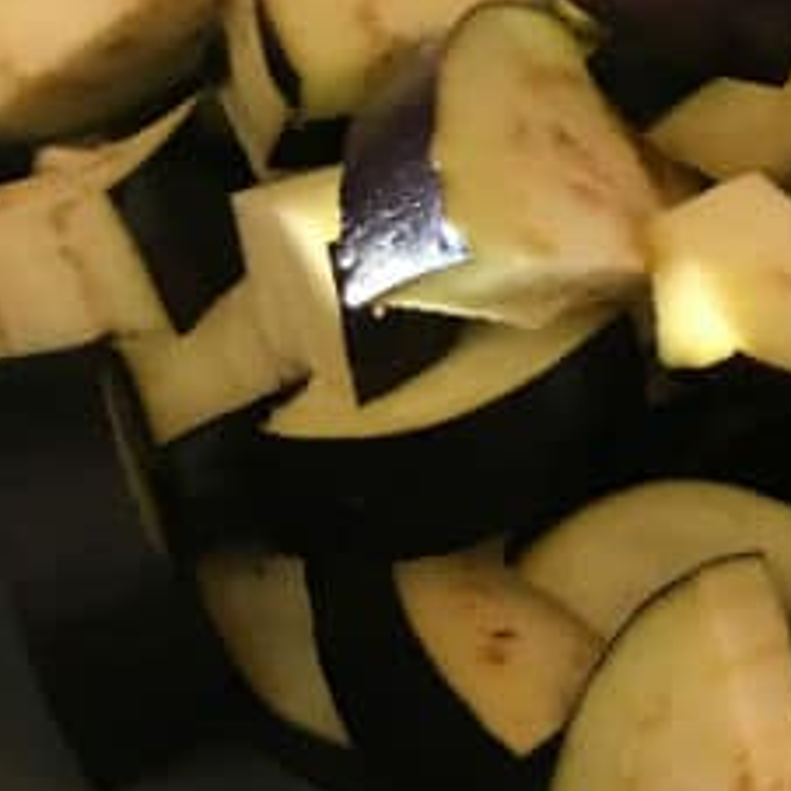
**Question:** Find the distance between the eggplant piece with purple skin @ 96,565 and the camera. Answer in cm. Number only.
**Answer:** 43.4

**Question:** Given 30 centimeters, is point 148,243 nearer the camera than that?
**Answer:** no

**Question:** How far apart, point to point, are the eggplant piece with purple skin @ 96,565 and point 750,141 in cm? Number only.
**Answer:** 9.5

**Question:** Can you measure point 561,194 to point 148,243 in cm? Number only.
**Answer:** 5.2

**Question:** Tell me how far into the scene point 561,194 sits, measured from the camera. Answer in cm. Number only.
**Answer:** 44.9

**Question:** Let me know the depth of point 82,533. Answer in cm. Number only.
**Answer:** 43.6

